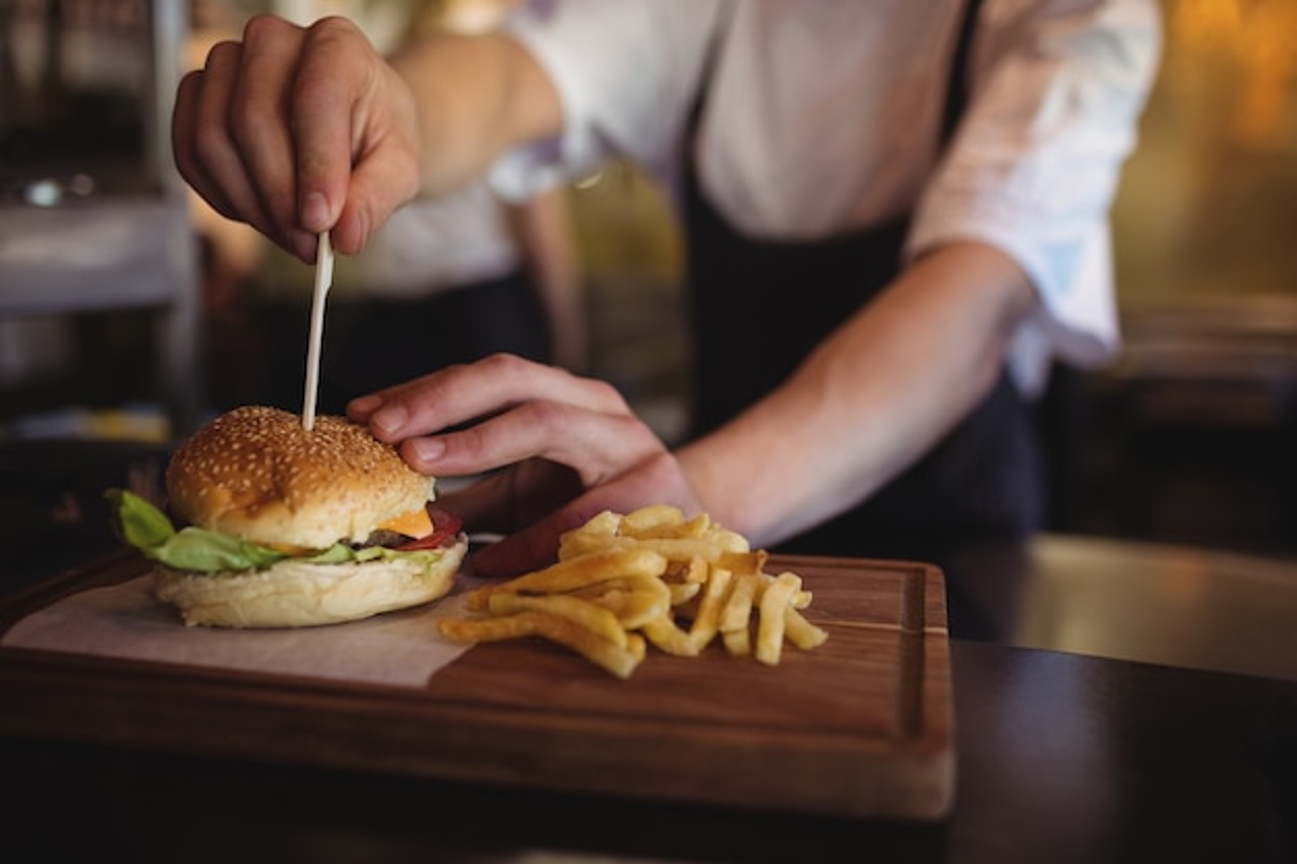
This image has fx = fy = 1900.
* **the white toothpick at (318, 326) ↔ the single french fry at (574, 574) distance (cm):** 14.5
* **sensor-to-burger top bun at (291, 479) distance (cm):** 72.6
* **sensor-to-french fries distance (cm):** 67.2
